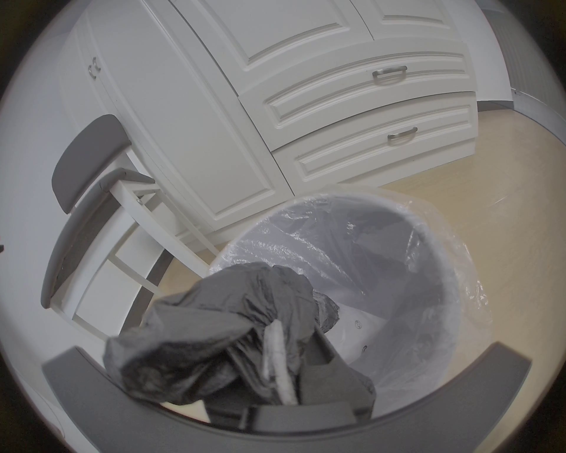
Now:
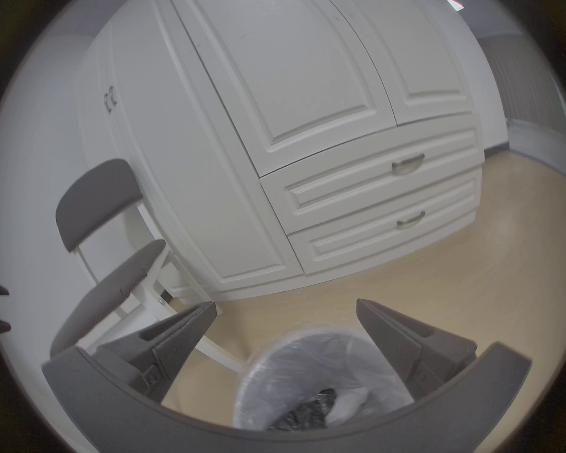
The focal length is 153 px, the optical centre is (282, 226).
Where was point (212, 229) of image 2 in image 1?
[198, 159]
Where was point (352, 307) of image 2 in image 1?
hidden
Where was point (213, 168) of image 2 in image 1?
[194, 97]
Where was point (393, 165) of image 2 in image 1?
[374, 73]
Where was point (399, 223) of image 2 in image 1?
[389, 137]
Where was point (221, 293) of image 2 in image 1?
[217, 232]
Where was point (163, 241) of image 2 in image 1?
[151, 179]
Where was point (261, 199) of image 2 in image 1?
[242, 118]
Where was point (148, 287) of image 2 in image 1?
[128, 188]
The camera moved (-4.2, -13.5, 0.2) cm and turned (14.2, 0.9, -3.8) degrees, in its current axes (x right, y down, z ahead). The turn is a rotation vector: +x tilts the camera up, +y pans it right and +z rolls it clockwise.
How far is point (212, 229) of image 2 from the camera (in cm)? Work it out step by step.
Match in image 1: (198, 159)
Lens distortion: too large to triangulate
Depth by eye: about 48.9 cm
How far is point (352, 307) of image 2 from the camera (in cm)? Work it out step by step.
Match in image 1: hidden, so can't triangulate
Depth by eye: about 43.3 cm
